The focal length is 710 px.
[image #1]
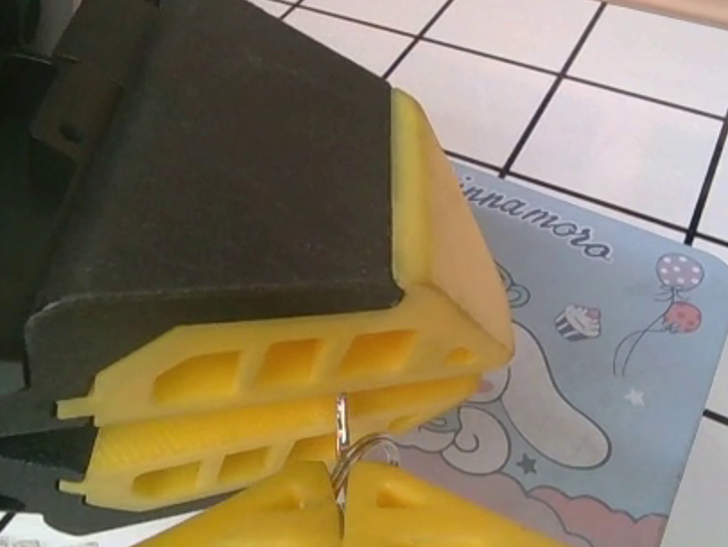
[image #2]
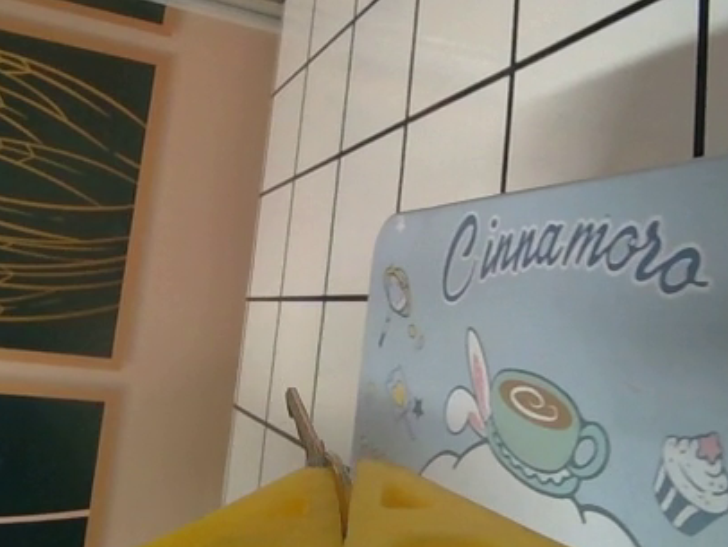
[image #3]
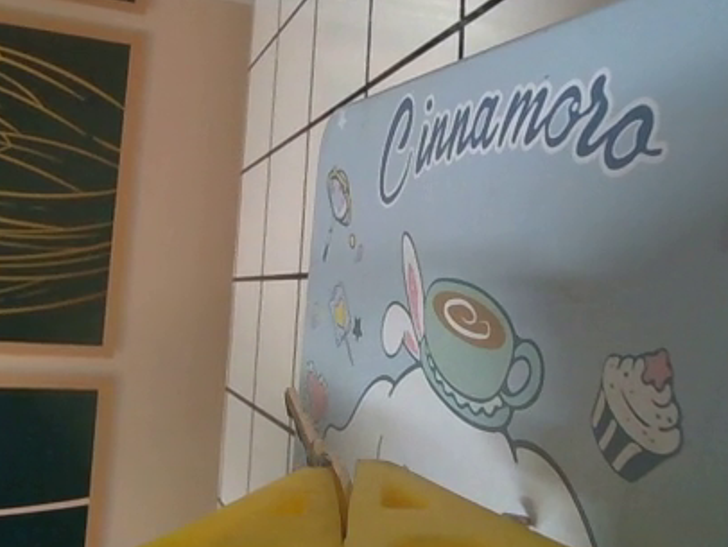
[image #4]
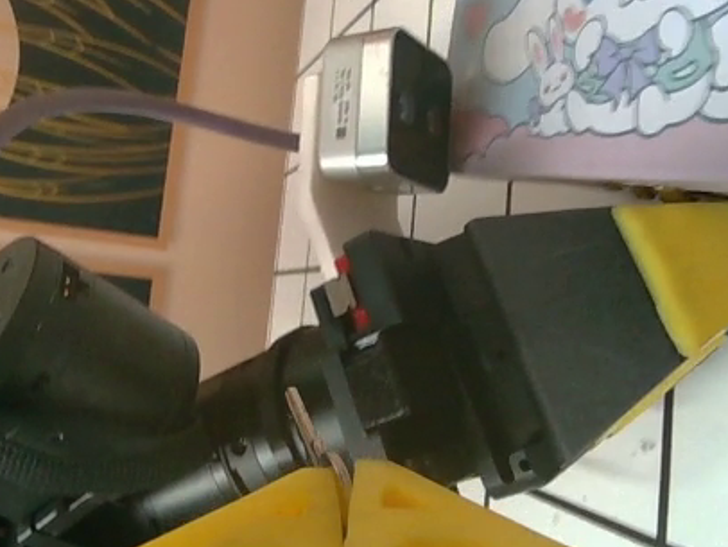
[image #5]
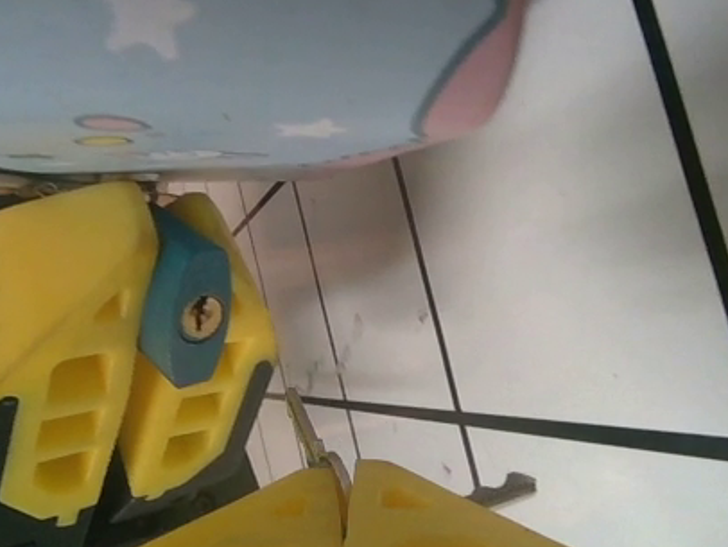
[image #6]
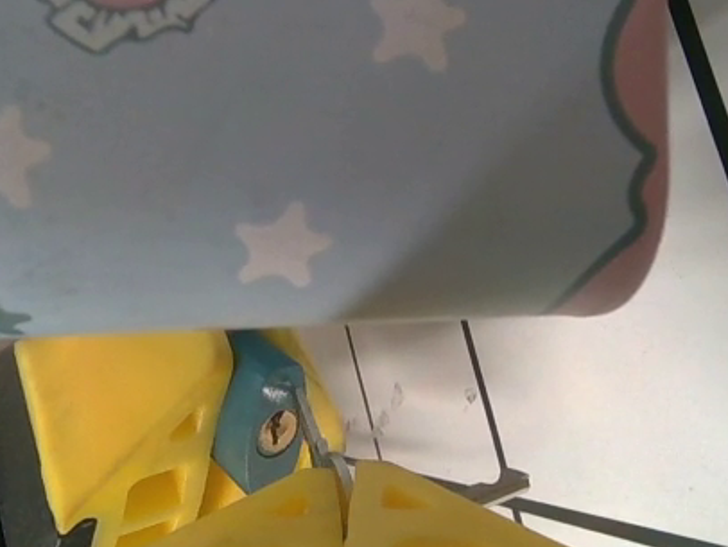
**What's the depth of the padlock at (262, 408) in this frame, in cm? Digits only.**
12.0

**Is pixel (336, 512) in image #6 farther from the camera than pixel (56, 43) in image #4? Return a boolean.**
False

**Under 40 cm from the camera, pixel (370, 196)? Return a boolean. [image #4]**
True

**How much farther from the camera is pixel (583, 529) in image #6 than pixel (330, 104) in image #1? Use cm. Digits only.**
8.4

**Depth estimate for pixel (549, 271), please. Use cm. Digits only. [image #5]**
14.8

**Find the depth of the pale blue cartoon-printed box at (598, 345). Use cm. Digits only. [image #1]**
23.4

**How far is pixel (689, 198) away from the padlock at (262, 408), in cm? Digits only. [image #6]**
8.1

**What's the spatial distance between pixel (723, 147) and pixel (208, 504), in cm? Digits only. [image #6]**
10.6

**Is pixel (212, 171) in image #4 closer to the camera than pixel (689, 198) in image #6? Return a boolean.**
False

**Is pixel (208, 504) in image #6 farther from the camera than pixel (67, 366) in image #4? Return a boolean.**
False

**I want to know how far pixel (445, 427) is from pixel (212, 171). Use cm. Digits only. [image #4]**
63.6

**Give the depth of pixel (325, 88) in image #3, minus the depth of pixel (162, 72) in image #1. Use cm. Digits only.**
36.6

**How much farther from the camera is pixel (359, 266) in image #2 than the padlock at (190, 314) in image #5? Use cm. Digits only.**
31.7

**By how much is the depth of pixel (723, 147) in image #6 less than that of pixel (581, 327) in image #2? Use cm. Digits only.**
2.6

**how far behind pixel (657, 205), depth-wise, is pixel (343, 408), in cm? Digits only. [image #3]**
8.5

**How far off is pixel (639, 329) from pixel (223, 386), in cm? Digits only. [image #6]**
8.1

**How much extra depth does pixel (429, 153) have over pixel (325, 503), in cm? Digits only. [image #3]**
5.9

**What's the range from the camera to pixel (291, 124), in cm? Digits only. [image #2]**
61.4

